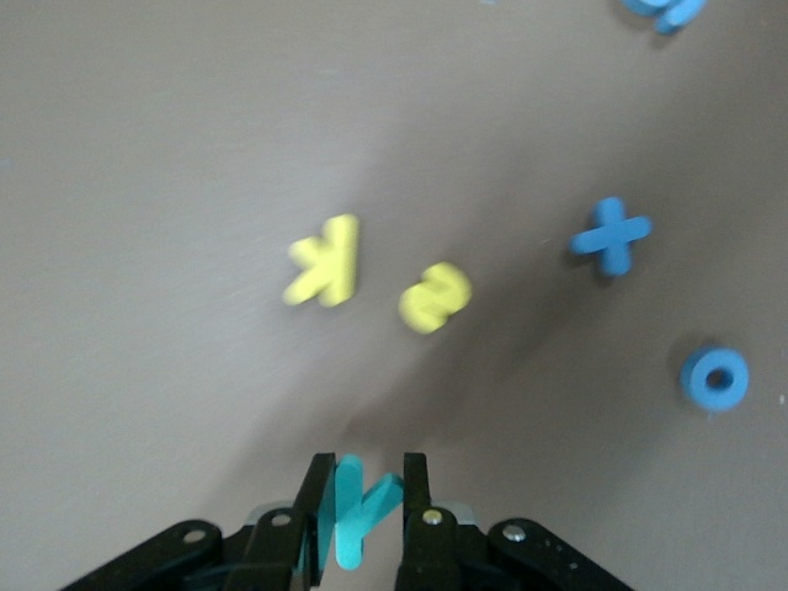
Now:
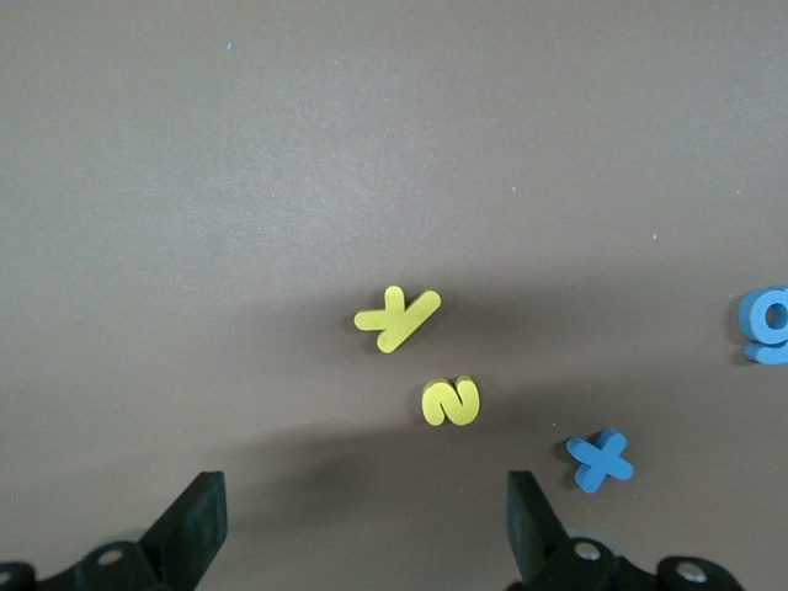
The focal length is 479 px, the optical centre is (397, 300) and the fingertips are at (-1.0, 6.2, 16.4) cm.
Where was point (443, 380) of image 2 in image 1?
[415, 283]
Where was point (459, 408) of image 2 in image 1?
[450, 292]
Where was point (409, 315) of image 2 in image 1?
[336, 252]
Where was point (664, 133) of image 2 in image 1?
out of view
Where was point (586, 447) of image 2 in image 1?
[589, 236]
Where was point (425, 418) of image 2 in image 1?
[427, 330]
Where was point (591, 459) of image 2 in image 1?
[602, 242]
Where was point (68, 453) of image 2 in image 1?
out of view
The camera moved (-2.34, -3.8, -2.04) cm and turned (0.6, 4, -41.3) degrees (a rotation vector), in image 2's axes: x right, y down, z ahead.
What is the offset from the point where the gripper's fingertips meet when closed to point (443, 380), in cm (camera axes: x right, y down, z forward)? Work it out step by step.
In image 1: (415, 283)
Lens distortion: small
With the camera's turn undone = (415, 283) rotated by (-0.6, -4, 41.3) degrees = (389, 292)
Parallax in y = 292 − 380 = -88 px
Pixels from centre = 292 − 300 = -8 px
Depth = (focal length × move down − pixels from centre × move ahead) ÷ parallax = (479 × (-3.8) − (-8) × (-2.04)) ÷ (-88) = (-1820.2 − 16.32) ÷ (-88) = -1836.52 ÷ (-88) = 20.9 cm
Right of the camera = (x − centre x) × depth ÷ focal length = (443 − 397) × 20.9 ÷ 479 = 2.0 cm
Down from the camera = (y − centre y) × depth ÷ focal length = (380 − 300) × 20.9 ÷ 479 = 3.5 cm
From the fingertips = (right, down, depth) − fingertips = (2.0, 3.5, 20.9) − (-1.0, 6.2, 16.4) = (3.0, -2.7, 4.5) cm
Between the fingers? no
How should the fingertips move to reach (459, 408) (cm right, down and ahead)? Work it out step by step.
In image 1: (450, 292)
Lens distortion: small
With the camera's turn undone = (450, 292) rotated by (-0.6, -4, 41.3) degrees = (410, 322)
Parallax in y = 322 − 408 = -86 px
Pixels from centre = 322 − 300 = 22 px
Depth = (focal length × move down − pixels from centre × move ahead) ÷ parallax = (479 × (-3.8) − 22 × (-2.04)) ÷ (-86) = (-1820.2 − (-44.88)) ÷ (-86) = -1775.32 ÷ (-86) = 20.6 cm
Right of the camera = (x − centre x) × depth ÷ focal length = (459 − 397) × 20.6 ÷ 479 = 2.7 cm
Down from the camera = (y − centre y) × depth ÷ focal length = (408 − 300) × 20.6 ÷ 479 = 4.6 cm
From the fingertips = (right, down, depth) − fingertips = (2.7, 4.6, 20.6) − (-1.0, 6.2, 16.4) = (3.7, -1.6, 4.2) cm
Between the fingers? no
